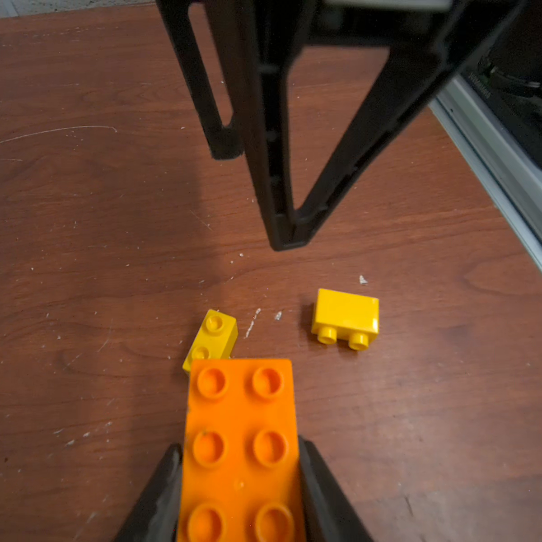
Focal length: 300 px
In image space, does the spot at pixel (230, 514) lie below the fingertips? Yes.
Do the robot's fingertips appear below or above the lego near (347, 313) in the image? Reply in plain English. In the image, the robot's fingertips are below the lego near (347, 313).
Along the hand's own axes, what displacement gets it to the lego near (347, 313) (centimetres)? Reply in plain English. That's 5 cm right, 0 cm up and 7 cm forward.
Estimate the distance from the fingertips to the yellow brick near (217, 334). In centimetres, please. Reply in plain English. 6 cm from the fingertips.
